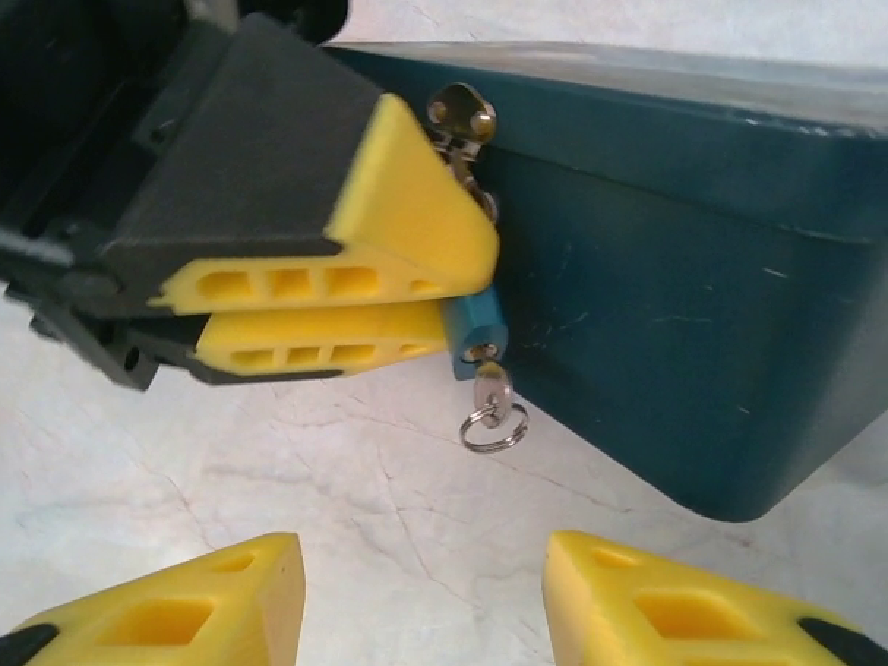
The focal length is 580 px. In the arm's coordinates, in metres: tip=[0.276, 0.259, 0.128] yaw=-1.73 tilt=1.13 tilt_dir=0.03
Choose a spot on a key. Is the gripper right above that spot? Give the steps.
Key: pixel (490, 381)
Going straight down, the gripper lands at: (562, 660)
Gap right in the image ~ 0.012 m, after correcting for the viewing angle (in raw pixels, the point is left of the landing spot)
Gap up in the image ~ 0.039 m
Image right, in the arm's axes = (cos(yaw), sin(yaw)) = (cos(-1.73), sin(-1.73)) = (-0.159, -0.987)
Image up, in the arm's axes = (-sin(yaw), cos(yaw)) = (0.987, -0.159)
Move = gap right * image right + gap up * image up = 0.012 * (-0.159, -0.987) + 0.039 * (0.987, -0.159) = (0.037, -0.018) m
New position = tip + move = (0.276, 0.259) + (0.037, -0.018) = (0.313, 0.241) m
Length of the move = sqrt(0.037**2 + (-0.018)**2) = 0.041 m
Lined up (within 0.02 m)? 0.041 >= 0.02, so no
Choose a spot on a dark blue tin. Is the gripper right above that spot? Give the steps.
Dark blue tin: pixel (683, 270)
Going straight down, the gripper lands at: (562, 660)
Gap right in the image ~ 0.053 m
Gap up in the image ~ 0.045 m
Image right, in the arm's axes = (cos(yaw), sin(yaw)) = (cos(-1.73), sin(-1.73)) = (-0.159, -0.987)
Image up, in the arm's axes = (-sin(yaw), cos(yaw)) = (0.987, -0.159)
Move = gap right * image right + gap up * image up = 0.053 * (-0.159, -0.987) + 0.045 * (0.987, -0.159) = (0.036, -0.059) m
New position = tip + move = (0.276, 0.259) + (0.036, -0.059) = (0.312, 0.200) m
Length of the move = sqrt(0.036**2 + (-0.059)**2) = 0.069 m
Lined up (within 0.02 m)? 0.069 >= 0.02, so no
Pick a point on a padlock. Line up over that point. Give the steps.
Padlock: pixel (474, 327)
Going straight down, the gripper lands at: (562, 660)
Gap right in the image ~ 0.012 m, after correcting for the viewing angle (in raw pixels, the point is left of the landing spot)
Gap up in the image ~ 0.046 m
Image right, in the arm's axes = (cos(yaw), sin(yaw)) = (cos(-1.73), sin(-1.73)) = (-0.159, -0.987)
Image up, in the arm's axes = (-sin(yaw), cos(yaw)) = (0.987, -0.159)
Move = gap right * image right + gap up * image up = 0.012 * (-0.159, -0.987) + 0.046 * (0.987, -0.159) = (0.043, -0.019) m
New position = tip + move = (0.276, 0.259) + (0.043, -0.019) = (0.319, 0.240) m
Length of the move = sqrt(0.043**2 + (-0.019)**2) = 0.047 m
Lined up already (within 0.02 m)? 0.047 >= 0.02, so no
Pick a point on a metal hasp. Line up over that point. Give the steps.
Metal hasp: pixel (464, 111)
Going straight down, the gripper lands at: (562, 660)
Gap right in the image ~ 0.019 m, after correcting for the viewing angle (in raw pixels, the point is left of the landing spot)
Gap up in the image ~ 0.092 m
Image right, in the arm's axes = (cos(yaw), sin(yaw)) = (cos(-1.73), sin(-1.73)) = (-0.159, -0.987)
Image up, in the arm's axes = (-sin(yaw), cos(yaw)) = (0.987, -0.159)
Move = gap right * image right + gap up * image up = 0.019 * (-0.159, -0.987) + 0.092 * (0.987, -0.159) = (0.088, -0.033) m
New position = tip + move = (0.276, 0.259) + (0.088, -0.033) = (0.364, 0.226) m
Length of the move = sqrt(0.088**2 + (-0.033)**2) = 0.094 m
Lined up already (within 0.02 m)? 0.094 >= 0.02, so no
